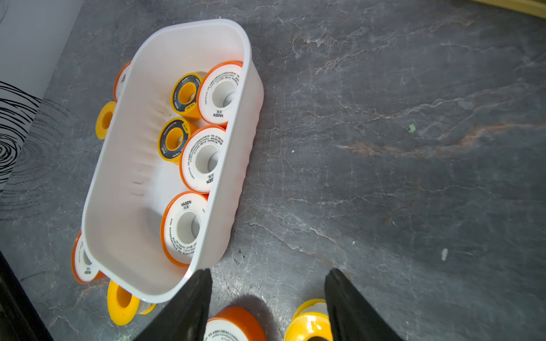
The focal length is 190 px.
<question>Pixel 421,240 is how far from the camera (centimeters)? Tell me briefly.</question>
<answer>Pixel 421,240 appears at a camera distance of 15.0 cm.</answer>
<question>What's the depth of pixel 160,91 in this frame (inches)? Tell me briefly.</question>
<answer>The camera sees pixel 160,91 at a depth of 9.7 in.</answer>
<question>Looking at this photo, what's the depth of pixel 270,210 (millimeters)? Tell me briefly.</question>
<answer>In camera coordinates, pixel 270,210 has a depth of 199 mm.</answer>
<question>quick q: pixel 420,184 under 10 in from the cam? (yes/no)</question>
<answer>Yes</answer>
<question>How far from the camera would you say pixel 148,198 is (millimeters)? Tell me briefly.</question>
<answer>The distance between the lens and pixel 148,198 is 249 mm.</answer>
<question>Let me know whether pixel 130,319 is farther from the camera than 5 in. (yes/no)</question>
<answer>Yes</answer>
